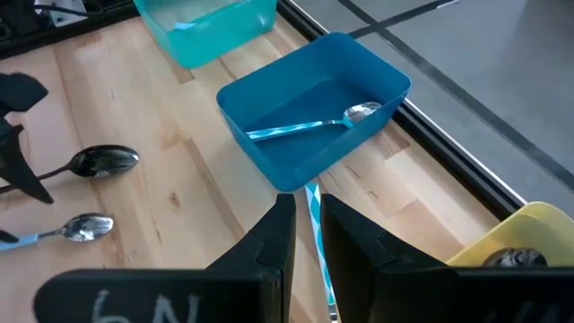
- tool tip to the yellow bin near (536, 228) (mm): 240
- tool tip to the light-blue handle near (30, 239) (mm): 323
- tool tip to the dark spoon near (104, 161) (mm): 309
